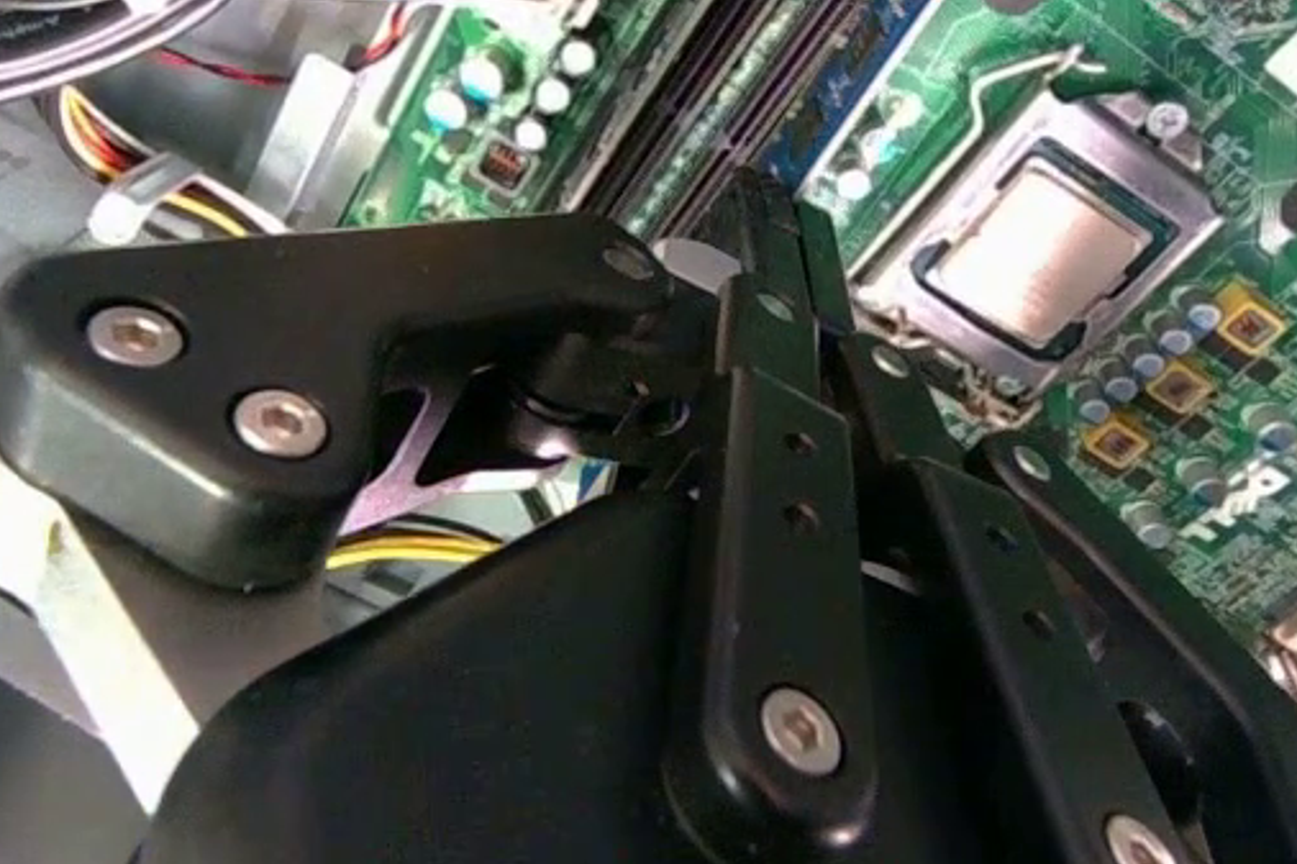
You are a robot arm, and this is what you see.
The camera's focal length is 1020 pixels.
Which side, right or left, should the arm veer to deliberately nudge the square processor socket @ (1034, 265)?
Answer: right
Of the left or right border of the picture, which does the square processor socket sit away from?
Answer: left
